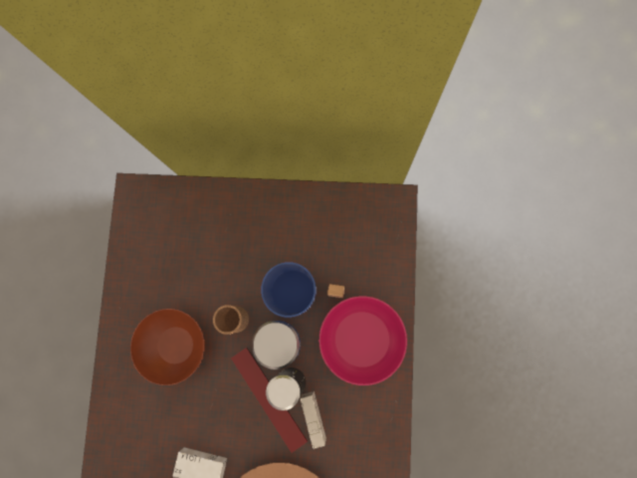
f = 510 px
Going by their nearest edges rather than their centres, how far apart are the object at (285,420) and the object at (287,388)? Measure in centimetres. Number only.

0.7

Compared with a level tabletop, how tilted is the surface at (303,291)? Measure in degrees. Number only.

0

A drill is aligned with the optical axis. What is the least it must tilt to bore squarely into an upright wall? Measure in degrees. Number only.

81

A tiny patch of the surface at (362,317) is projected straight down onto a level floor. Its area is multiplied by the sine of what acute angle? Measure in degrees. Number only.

88

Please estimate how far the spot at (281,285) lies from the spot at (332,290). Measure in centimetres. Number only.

12.4

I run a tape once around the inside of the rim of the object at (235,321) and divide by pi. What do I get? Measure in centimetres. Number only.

4.3

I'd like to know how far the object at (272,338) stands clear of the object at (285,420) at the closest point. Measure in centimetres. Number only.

0.8

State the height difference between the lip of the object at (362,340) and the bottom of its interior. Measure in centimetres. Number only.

3.8

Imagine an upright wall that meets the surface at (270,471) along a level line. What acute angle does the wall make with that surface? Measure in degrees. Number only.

53

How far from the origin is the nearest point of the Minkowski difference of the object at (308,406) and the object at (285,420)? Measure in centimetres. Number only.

1.2

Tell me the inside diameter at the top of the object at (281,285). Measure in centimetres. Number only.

8.9

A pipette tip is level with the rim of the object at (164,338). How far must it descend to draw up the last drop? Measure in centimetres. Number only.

4.3

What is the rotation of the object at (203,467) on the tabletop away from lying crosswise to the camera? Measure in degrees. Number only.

12

